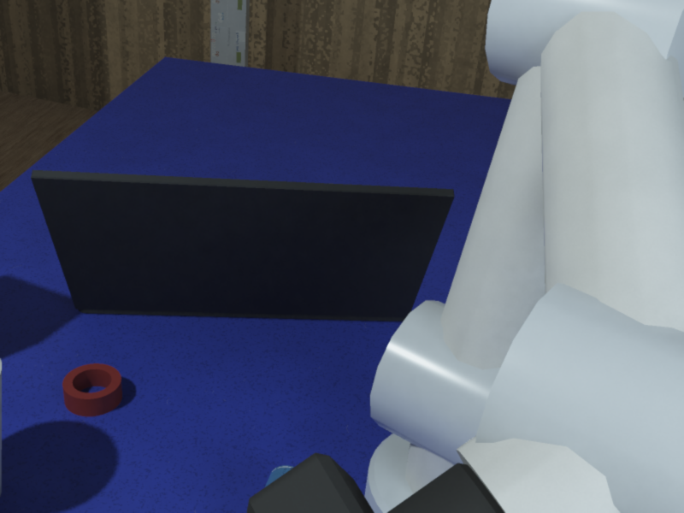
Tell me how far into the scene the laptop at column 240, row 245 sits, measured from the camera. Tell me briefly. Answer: Depth: 69.8 cm.
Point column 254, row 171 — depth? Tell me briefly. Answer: 112.6 cm or so.
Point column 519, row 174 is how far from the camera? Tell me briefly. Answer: 48.1 cm or so.
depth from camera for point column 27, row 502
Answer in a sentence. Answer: The camera is 57.7 cm from point column 27, row 502.
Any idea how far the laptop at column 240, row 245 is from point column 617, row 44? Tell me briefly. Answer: Roughly 37.9 cm in a straight line.
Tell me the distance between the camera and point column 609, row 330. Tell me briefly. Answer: Approximately 32.5 cm.
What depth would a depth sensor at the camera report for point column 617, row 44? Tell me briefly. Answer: Looks like 42.2 cm.
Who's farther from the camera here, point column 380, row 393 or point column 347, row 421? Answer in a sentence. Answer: Point column 347, row 421, it's more distant.
